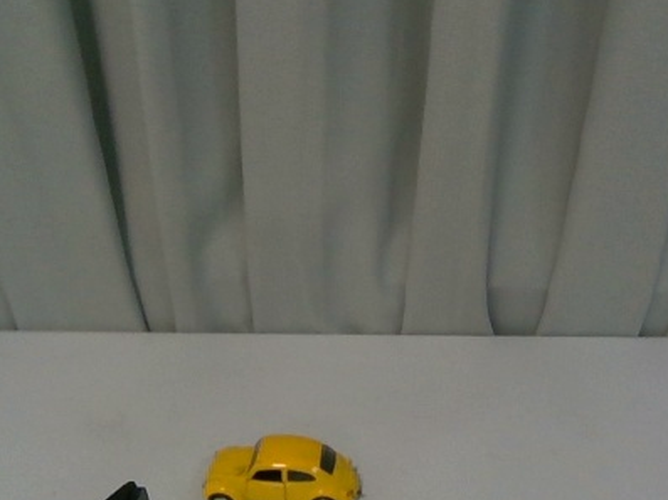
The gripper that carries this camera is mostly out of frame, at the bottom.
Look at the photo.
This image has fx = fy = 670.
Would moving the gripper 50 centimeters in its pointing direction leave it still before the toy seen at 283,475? no
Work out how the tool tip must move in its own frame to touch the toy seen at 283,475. Move 4.2 centimeters left, 21.5 centimeters down and 24.5 centimeters forward.
